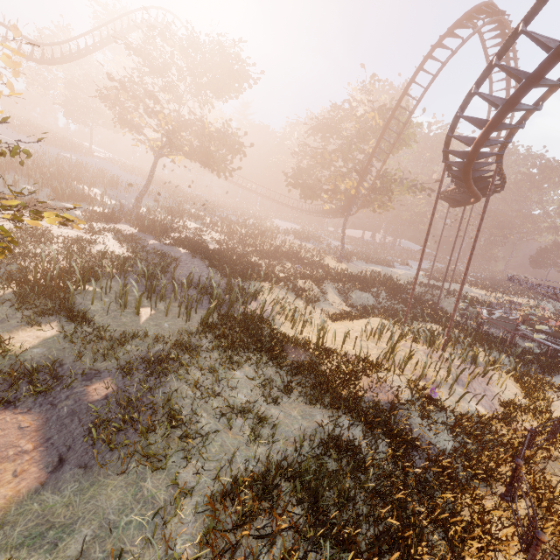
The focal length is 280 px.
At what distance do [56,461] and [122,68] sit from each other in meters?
64.4

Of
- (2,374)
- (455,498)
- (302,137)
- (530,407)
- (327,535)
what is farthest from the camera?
(302,137)

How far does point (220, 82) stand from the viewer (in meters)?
22.5

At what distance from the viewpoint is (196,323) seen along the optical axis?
10.3 m

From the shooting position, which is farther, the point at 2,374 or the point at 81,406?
the point at 2,374

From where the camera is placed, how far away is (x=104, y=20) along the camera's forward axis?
48.4 meters

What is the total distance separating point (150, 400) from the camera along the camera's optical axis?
20.1 feet

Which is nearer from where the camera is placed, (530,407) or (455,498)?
(455,498)

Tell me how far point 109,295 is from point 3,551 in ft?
27.1

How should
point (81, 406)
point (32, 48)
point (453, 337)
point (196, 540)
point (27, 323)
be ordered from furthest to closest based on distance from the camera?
point (32, 48) > point (453, 337) > point (27, 323) > point (81, 406) > point (196, 540)

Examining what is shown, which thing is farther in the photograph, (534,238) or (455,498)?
(534,238)

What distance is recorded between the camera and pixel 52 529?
140 inches

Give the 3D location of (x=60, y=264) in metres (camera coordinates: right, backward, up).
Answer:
(-8.44, -10.78, 0.59)

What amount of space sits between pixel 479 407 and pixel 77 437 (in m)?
12.3

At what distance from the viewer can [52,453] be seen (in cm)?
456

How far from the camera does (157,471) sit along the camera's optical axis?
4621 millimetres

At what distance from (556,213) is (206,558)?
8077cm

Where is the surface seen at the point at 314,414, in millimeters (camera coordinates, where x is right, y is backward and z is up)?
(956, -7742, -3714)

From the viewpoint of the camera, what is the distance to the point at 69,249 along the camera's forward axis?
13.0m

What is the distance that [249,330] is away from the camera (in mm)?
10578

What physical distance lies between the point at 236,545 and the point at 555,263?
6896cm

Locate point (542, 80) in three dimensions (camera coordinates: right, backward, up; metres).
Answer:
(8.04, -8.56, 6.09)

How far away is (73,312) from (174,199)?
30109 mm
